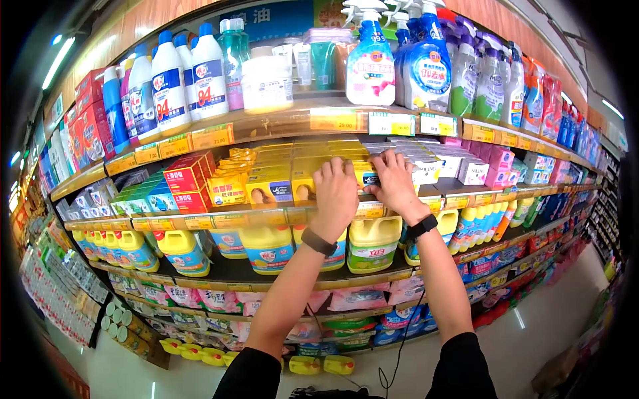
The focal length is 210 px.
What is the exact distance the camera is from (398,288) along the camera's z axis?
0.782 m

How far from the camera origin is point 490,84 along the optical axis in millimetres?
291

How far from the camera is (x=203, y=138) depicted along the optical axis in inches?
12.49

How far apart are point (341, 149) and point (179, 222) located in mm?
465

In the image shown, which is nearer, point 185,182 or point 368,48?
point 368,48

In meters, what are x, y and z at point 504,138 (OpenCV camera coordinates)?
(0.461, -0.165, 0.342)

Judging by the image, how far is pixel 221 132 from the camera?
0.316 m

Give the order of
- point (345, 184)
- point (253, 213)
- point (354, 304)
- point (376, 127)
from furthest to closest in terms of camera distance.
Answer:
point (354, 304), point (253, 213), point (345, 184), point (376, 127)

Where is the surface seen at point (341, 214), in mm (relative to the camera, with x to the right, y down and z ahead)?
(31, 19, 339)

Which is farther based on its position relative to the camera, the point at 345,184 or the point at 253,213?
the point at 253,213

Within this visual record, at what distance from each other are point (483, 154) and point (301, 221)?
58.4 cm

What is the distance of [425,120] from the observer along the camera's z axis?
1.063ft

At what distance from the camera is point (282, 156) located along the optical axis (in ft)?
1.632

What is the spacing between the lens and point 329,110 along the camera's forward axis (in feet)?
1.050

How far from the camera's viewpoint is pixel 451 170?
0.511 meters

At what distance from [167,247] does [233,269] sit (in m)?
0.310

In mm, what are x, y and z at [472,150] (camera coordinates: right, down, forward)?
(499, -176, 528)

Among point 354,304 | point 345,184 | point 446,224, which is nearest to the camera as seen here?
point 345,184

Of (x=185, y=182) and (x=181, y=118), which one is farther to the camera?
(x=185, y=182)

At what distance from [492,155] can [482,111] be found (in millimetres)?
160

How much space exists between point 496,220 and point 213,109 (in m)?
0.991

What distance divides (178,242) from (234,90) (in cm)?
46.1

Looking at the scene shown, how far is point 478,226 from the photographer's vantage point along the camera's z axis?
585 mm
